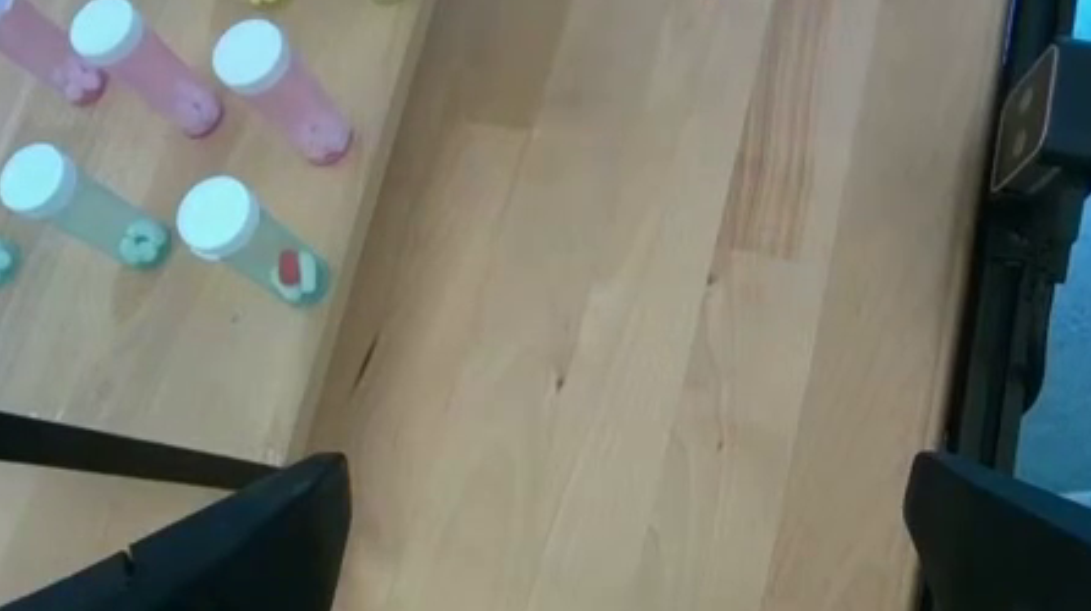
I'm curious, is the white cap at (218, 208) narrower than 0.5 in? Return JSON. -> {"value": false}
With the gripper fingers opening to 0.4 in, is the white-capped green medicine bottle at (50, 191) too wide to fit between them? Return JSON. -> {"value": true}
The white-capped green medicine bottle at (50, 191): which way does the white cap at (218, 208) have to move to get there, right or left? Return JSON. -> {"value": "left"}
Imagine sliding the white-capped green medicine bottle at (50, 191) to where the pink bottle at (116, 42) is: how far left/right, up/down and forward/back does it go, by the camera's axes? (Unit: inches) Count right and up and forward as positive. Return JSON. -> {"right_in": 0.6, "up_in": 2.3, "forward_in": 0.5}
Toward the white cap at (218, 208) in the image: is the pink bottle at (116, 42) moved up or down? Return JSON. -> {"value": "down"}
